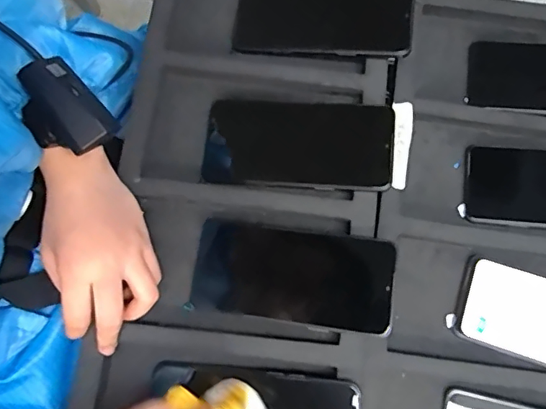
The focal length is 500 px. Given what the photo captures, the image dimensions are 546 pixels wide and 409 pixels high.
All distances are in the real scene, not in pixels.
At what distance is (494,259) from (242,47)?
306 mm

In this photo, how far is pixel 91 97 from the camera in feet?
1.205

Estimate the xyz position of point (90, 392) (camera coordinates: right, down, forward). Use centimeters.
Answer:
(-13.7, 14.1, 40.5)

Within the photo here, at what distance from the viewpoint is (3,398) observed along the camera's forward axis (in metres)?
0.418

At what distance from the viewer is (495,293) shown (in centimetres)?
44.6

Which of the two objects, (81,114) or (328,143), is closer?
(81,114)

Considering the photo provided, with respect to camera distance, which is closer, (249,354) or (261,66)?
(249,354)

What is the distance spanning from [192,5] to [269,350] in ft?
1.052

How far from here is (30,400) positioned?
1.398 feet

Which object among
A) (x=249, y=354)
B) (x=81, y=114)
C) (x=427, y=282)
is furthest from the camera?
(x=427, y=282)

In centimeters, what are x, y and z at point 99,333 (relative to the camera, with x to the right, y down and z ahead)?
(-12.4, 9.1, 37.9)

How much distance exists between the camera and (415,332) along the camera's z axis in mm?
446

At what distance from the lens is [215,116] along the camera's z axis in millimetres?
461

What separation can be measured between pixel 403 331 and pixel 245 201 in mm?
178

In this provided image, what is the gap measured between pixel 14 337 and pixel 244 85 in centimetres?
28.0

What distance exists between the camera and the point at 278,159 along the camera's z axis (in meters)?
0.456

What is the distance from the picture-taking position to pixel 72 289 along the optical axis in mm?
375

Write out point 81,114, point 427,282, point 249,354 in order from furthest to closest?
point 427,282 → point 249,354 → point 81,114

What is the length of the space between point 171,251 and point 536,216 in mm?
329

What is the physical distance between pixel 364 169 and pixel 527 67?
0.212 m

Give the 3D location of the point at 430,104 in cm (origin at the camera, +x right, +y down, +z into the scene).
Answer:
(15.1, -9.7, 46.9)

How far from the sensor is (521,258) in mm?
450

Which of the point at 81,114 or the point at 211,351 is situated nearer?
the point at 81,114
